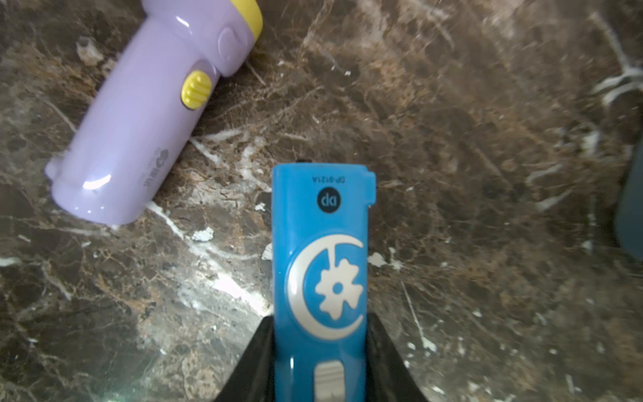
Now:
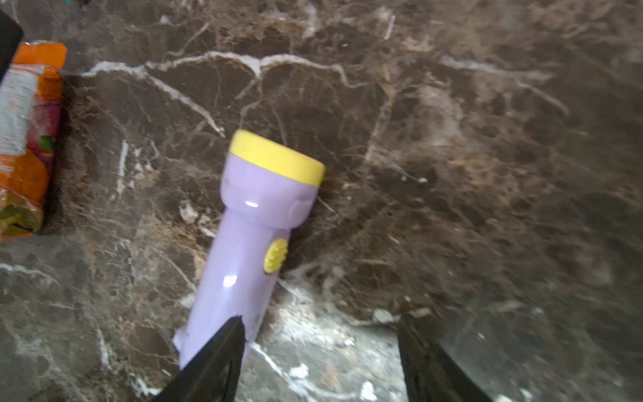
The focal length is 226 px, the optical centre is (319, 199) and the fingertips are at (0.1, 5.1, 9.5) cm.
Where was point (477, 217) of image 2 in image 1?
[382, 112]
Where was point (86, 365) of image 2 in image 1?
out of view
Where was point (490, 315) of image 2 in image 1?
[378, 189]
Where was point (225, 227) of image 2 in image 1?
[139, 35]
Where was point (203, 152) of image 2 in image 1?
out of view
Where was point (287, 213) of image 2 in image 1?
[215, 40]
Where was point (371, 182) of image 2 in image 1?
[304, 64]
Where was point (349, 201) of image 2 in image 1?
[281, 78]
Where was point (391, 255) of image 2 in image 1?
[311, 132]
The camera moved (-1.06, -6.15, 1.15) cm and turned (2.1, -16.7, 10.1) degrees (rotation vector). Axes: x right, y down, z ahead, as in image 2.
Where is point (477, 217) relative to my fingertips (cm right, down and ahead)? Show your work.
Same point in image 1: (382, 112)
Lens distortion: small
With the camera's turn undone = (382, 112) rotated by (-2.1, 16.7, -10.1) degrees = (441, 94)
Parallax in y = 94 - 217 = -123 px
Pixels from centre = 94 - 199 = -105 px
Depth = (focal length · move down - pixels from centre · move ahead) / parallax = (226 · (-6.15) - (-105) · 1.15) / (-123) = (-1389.9 - (-120.75)) / (-123) = -1269.15 / (-123) = 10.3 cm
Right of the camera = (x - centre x) · depth / focal length = (477 - 319) · 10.3 / 226 = 7.2 cm
Down from the camera = (y - centre y) · depth / focal length = (217 - 199) · 10.3 / 226 = 0.8 cm
Offset = (right, down, depth) - fingertips = (7.2, 0.8, 10.3) - (0.1, 5.1, 9.5) = (7.1, -4.3, 0.8) cm
Between the fingers? no
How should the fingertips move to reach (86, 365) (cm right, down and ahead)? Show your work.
Same point in image 1: out of view, so can't triangulate
Depth by eye ≈ 17.9 cm
Right of the camera ≈ -18.6 cm
Down from the camera ≈ 12.3 cm
Offset = (right, down, depth) - fingertips = (-18.6, 12.3, 17.9) - (0.1, 5.1, 9.5) = (-18.7, 7.2, 8.4) cm
Between the fingers? no
